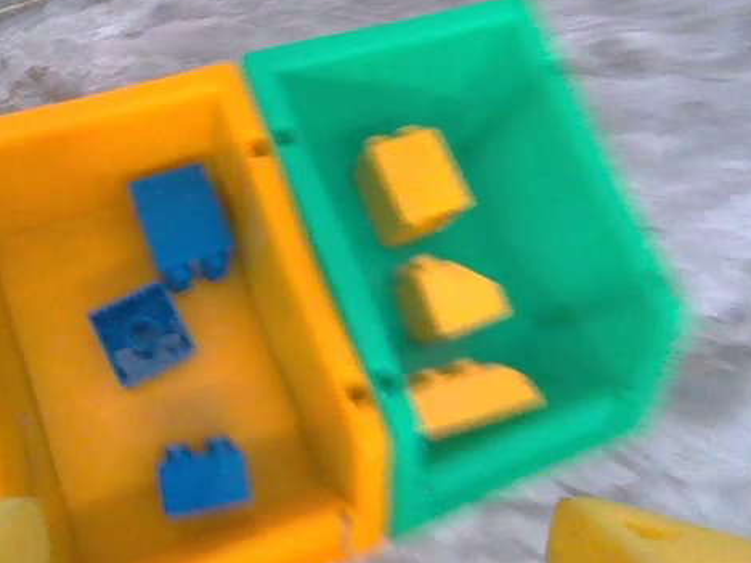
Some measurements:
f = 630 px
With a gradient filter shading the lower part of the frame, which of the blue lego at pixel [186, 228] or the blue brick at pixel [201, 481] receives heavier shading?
the blue brick
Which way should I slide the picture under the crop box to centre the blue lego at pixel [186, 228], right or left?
right
